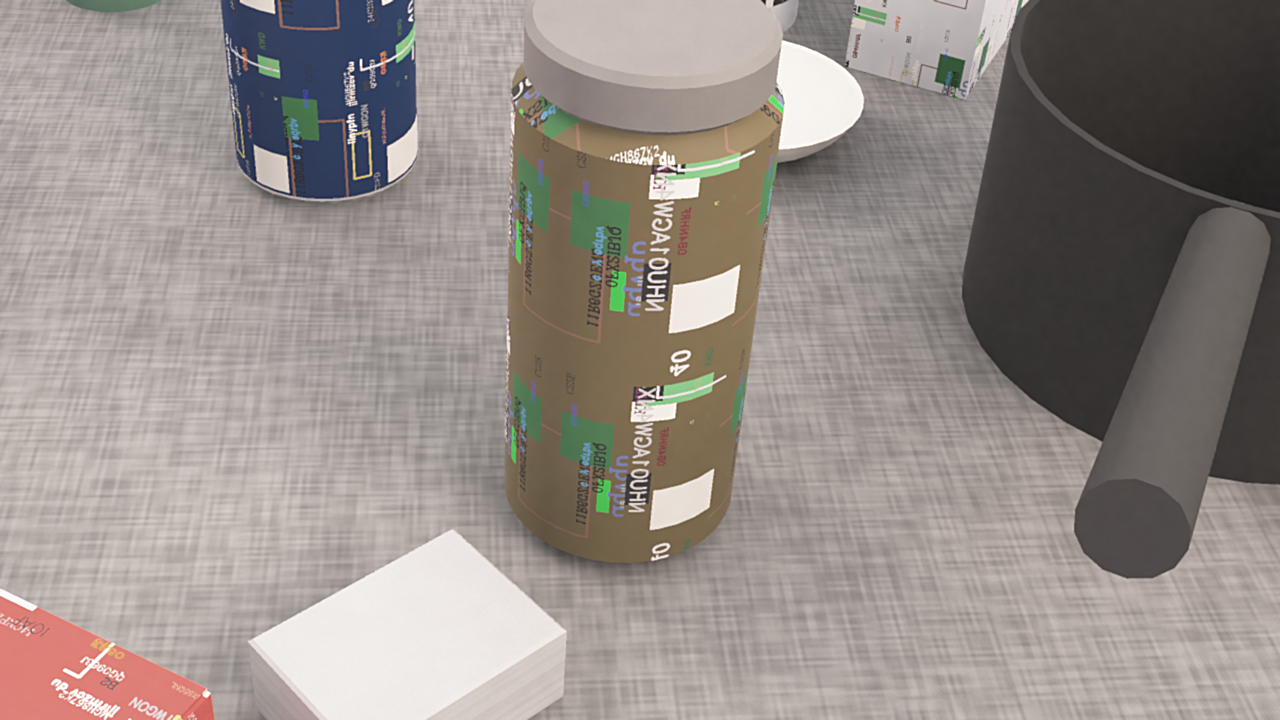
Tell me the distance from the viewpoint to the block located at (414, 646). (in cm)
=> About 39.4 centimeters.
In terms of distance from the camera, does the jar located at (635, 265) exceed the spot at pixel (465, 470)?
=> No.
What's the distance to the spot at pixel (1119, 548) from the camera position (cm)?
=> About 31.6 centimeters.
